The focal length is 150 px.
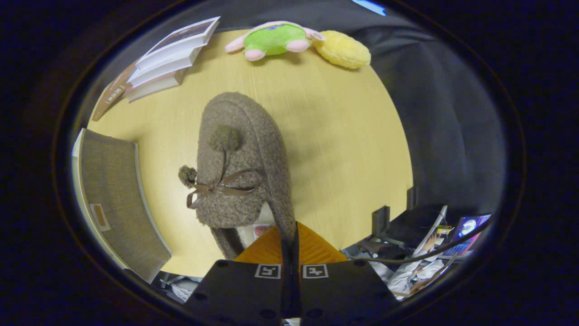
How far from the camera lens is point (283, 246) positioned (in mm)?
98

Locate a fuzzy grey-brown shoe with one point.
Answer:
(244, 163)

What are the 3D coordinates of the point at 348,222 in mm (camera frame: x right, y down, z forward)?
(117, 131, 283)

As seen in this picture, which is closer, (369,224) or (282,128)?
(282,128)

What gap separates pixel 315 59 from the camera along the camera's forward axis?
29.1 centimetres

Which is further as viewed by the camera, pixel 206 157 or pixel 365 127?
pixel 365 127

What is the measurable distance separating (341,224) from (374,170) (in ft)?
0.524

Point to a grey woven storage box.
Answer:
[117,199]

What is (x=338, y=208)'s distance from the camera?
276 millimetres

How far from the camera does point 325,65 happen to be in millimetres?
297

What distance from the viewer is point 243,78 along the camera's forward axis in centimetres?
23.8

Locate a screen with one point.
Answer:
[468,226]

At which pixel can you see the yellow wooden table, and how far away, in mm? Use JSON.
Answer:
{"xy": [344, 149], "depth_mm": 287}

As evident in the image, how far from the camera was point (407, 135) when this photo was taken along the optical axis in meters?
0.450

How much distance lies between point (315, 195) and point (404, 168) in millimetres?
310

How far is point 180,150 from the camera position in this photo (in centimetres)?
19.9

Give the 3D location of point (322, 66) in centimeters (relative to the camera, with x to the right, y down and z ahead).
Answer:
(7.8, -30.9, 29.5)

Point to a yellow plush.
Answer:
(343, 49)

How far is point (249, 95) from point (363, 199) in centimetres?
33.9

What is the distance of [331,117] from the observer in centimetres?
28.5

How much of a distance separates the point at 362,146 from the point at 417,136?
0.370 metres
